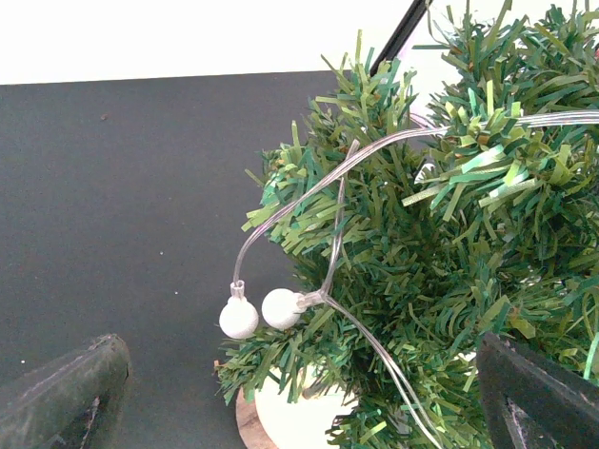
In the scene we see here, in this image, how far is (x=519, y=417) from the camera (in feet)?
0.257

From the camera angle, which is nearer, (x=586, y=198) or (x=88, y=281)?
(x=586, y=198)

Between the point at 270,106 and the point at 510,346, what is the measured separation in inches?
23.92

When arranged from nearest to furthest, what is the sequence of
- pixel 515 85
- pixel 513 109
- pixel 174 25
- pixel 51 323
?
1. pixel 513 109
2. pixel 515 85
3. pixel 51 323
4. pixel 174 25

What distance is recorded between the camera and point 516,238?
0.368ft

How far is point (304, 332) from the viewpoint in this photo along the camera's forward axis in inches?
5.37

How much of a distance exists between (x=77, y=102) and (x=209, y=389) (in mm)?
376

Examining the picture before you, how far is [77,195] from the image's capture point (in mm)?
380

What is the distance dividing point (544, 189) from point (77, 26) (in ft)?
1.678

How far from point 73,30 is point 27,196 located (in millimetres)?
210

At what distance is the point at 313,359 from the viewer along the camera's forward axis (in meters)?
0.135

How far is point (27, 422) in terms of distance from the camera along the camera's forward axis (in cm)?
6.2

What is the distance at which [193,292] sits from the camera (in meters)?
0.370

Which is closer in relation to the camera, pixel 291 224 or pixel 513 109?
pixel 513 109

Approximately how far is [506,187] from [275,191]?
6.9 centimetres

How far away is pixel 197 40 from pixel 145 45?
0.080 meters

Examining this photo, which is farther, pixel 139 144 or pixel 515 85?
pixel 139 144

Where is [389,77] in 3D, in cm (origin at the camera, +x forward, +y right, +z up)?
(12.6, 3.0, 5.0)

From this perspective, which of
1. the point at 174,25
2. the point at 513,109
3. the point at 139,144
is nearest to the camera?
the point at 513,109

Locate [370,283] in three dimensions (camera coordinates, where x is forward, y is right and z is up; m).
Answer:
(0.182, 0.035, -0.029)

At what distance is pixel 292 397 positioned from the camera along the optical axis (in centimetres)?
13.0

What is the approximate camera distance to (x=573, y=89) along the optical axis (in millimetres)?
117

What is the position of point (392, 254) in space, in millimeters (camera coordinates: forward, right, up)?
(139, 35, -11)
